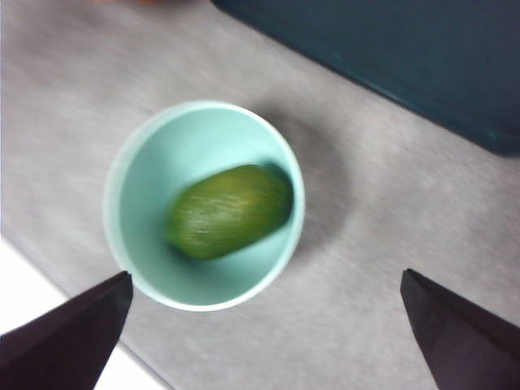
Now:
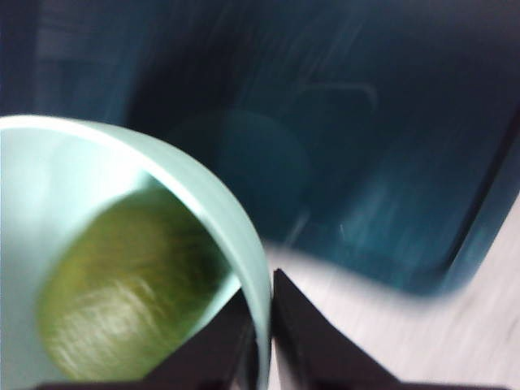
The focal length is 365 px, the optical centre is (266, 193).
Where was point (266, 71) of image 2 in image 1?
out of view
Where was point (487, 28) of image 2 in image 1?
out of view
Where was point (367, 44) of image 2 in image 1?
out of view
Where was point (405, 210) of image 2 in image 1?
[503, 85]
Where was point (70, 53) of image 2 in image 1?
out of view
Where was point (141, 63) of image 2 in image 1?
out of view
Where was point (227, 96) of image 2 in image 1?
out of view
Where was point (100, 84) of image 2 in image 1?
out of view
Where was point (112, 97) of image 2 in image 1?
out of view
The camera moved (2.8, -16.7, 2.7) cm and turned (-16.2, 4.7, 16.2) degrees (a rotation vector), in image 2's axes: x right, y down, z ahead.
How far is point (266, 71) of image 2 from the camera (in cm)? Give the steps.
Match in image 1: out of view, so can't triangulate
Depth by eye ≈ 16.8 cm
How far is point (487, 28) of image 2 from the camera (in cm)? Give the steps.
Match in image 1: out of view, so can't triangulate
Depth by eye ≈ 14.9 cm
